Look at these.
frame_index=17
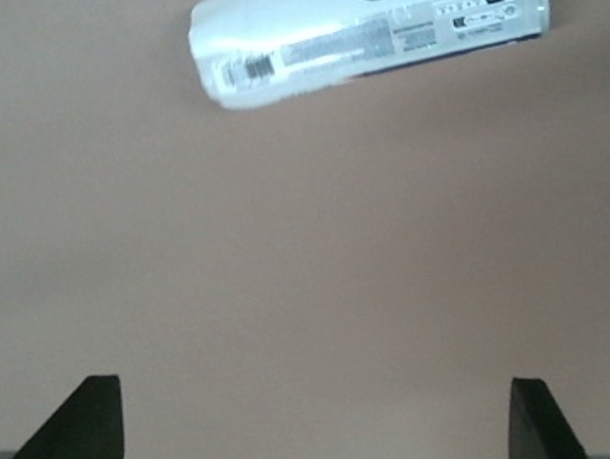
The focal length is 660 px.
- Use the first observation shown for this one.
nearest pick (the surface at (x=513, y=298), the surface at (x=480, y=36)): The surface at (x=480, y=36)
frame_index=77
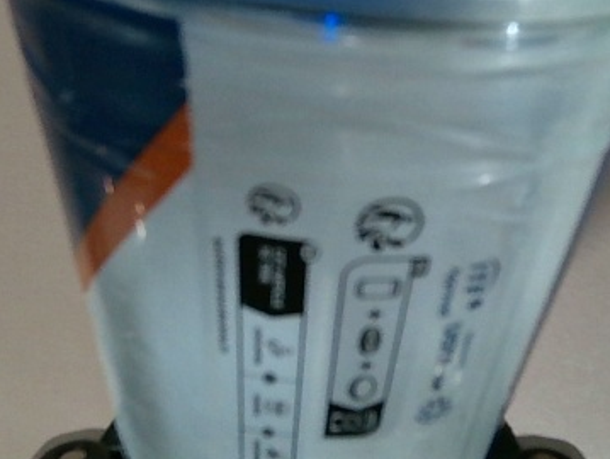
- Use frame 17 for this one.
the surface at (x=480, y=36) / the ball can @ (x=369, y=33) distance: 6.5 cm
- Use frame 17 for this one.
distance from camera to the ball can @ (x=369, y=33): 37.0 cm
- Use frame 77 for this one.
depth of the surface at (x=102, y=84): 6.6 cm
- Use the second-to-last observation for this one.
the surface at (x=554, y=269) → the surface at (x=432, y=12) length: 23.3 cm
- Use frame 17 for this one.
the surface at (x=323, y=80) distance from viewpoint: 39.7 cm
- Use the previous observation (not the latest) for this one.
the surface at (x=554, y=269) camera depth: 49.1 cm
